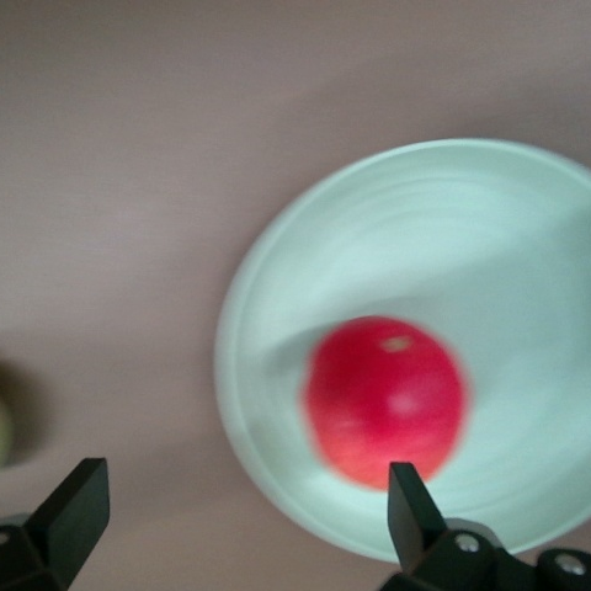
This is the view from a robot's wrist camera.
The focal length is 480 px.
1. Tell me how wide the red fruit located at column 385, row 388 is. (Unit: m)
~0.076m
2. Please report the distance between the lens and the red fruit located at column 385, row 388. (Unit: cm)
~21.6cm
